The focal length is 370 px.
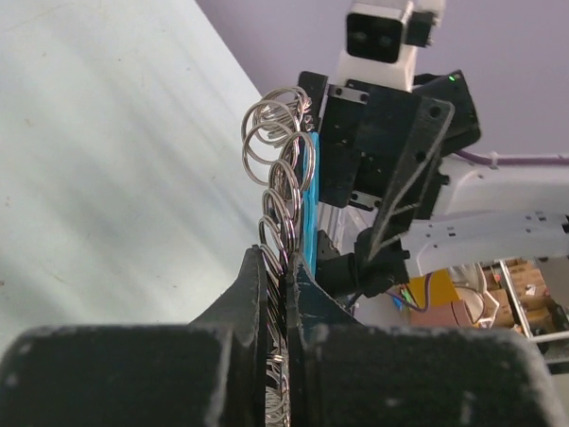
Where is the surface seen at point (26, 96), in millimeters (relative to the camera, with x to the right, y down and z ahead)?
(-213, -97, 302)

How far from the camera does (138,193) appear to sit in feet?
1.188

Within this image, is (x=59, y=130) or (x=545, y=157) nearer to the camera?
(x=59, y=130)

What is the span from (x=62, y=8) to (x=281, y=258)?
1.285 ft

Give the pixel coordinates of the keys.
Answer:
[282, 186]

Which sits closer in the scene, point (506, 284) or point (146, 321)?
point (146, 321)

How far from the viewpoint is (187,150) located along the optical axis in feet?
1.472

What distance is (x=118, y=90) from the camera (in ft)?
1.278

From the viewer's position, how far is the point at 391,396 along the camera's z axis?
1.21 inches

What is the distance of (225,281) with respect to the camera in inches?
16.48

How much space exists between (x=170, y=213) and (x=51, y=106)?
0.469 feet

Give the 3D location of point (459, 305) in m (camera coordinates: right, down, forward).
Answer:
(0.409, 0.215, 0.858)

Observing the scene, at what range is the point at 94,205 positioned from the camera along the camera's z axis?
1.043ft

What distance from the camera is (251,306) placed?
0.090 meters

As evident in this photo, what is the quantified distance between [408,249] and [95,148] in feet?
1.273

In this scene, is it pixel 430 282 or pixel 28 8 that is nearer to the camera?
pixel 28 8

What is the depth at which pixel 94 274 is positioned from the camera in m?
0.296

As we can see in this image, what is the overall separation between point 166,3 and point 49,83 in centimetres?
28.5
